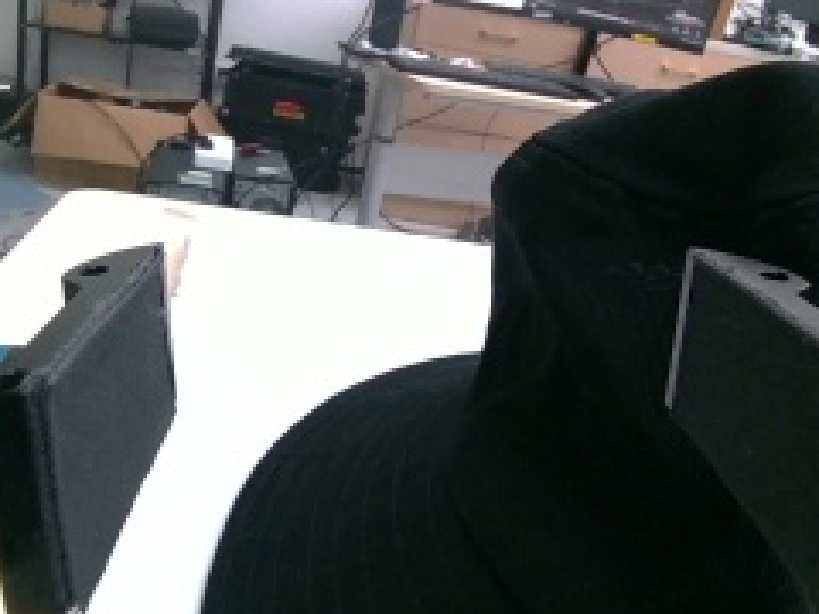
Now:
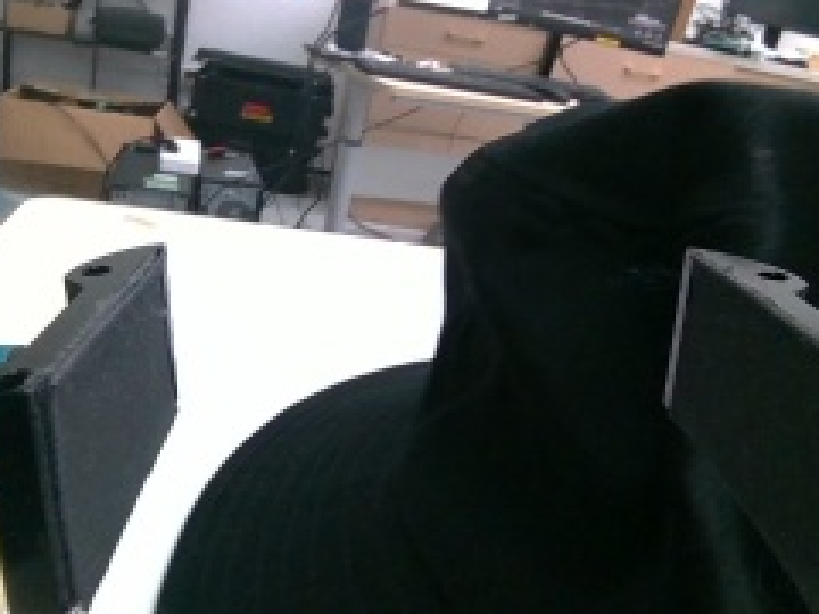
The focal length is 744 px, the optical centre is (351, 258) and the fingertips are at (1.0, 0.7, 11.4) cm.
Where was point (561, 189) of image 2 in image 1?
[621, 173]
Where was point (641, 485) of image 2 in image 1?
[706, 473]
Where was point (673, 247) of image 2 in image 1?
[742, 231]
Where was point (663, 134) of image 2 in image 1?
[730, 116]
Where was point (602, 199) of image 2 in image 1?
[664, 184]
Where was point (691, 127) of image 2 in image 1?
[760, 108]
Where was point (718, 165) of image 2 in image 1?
[790, 146]
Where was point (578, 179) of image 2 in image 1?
[639, 163]
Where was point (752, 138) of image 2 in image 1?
out of view
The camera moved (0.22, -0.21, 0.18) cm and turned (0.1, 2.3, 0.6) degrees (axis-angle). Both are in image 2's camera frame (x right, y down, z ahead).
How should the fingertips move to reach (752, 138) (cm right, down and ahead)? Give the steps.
In image 1: out of view, so can't triangulate
Depth by eye ~ 13.1 cm
Right of the camera = (x - centre x) * depth / focal length = (752 - 351) * 13.1 / 744 = 7.1 cm
Down from the camera = (y - centre y) * depth / focal length = (138 - 258) * 13.1 / 744 = -2.1 cm
From the fingertips = (right, down, depth) - fingertips = (7.1, -2.1, 13.1) - (1.0, 0.7, 11.4) = (6.1, -2.8, 1.7) cm
Between the fingers? no
